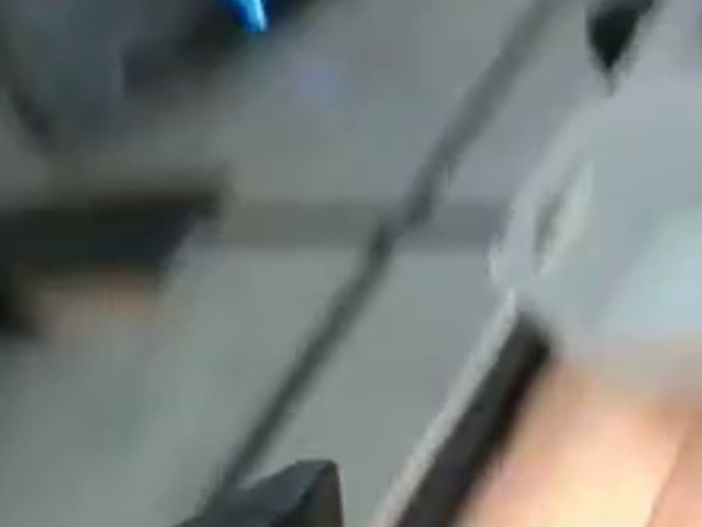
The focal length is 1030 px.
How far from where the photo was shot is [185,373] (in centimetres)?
244.0

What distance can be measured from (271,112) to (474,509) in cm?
284.5

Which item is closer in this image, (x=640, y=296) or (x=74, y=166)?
(x=640, y=296)

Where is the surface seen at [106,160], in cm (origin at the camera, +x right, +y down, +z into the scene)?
(-78.9, -33.8, 370.2)

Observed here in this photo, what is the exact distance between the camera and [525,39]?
2649 mm

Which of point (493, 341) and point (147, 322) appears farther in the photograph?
point (147, 322)

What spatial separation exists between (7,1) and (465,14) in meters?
1.361

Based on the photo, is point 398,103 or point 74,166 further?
point 74,166

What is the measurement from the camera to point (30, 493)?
2.460 meters

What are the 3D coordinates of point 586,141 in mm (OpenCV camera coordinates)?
(119, -62, 513)

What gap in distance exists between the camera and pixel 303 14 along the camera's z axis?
3682 mm

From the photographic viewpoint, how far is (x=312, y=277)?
2416mm

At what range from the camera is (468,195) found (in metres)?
2.282

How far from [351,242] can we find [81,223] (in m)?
1.307

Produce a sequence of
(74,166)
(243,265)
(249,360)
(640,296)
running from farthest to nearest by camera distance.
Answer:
(74,166)
(243,265)
(249,360)
(640,296)

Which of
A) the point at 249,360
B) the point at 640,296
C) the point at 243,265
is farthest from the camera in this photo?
the point at 243,265

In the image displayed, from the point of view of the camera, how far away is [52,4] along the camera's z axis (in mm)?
3373

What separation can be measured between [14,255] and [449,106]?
5.333 ft

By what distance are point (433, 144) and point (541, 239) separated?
6.799 feet

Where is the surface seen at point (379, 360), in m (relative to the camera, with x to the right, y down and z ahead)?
(0.063, 0.191, 2.045)

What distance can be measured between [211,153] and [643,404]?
2.889 m

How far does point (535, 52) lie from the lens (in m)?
2.575

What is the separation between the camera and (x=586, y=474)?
0.448 m
